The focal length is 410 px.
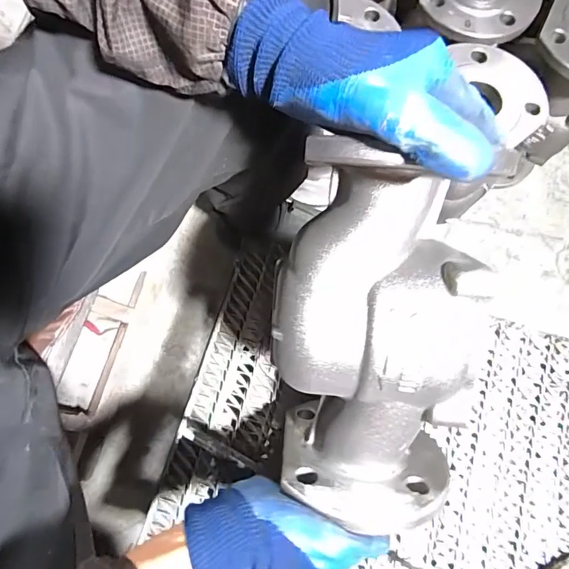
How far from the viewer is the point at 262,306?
1.593ft

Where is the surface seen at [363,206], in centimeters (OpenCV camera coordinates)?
(5.4, -5.3, 28.0)

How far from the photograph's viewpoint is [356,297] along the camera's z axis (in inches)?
11.84

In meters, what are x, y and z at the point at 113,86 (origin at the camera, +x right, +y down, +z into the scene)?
(-0.120, -0.139, 0.288)

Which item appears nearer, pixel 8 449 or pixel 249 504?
pixel 249 504

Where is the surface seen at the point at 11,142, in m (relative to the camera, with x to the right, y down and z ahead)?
(-0.193, -0.100, 0.291)

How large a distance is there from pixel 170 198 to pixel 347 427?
0.785ft

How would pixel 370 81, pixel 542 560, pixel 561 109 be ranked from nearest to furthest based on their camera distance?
pixel 370 81 → pixel 542 560 → pixel 561 109

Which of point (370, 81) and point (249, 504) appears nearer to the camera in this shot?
point (370, 81)

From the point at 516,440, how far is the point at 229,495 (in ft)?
1.10

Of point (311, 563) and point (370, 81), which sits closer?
point (370, 81)

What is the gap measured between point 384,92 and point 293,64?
51 millimetres

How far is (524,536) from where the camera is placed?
17.05 inches

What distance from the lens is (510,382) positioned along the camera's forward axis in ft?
1.55

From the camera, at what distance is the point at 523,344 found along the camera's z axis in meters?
0.48

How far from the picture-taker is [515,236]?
0.72m

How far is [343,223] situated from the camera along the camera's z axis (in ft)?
0.94

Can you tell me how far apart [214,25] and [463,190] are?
1.350 ft

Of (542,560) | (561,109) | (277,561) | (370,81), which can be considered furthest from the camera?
(561,109)

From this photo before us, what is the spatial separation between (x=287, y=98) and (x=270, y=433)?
351 millimetres

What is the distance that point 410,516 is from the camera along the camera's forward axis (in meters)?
0.30

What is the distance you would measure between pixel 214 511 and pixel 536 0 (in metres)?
0.65

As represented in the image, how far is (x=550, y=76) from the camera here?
1.767ft
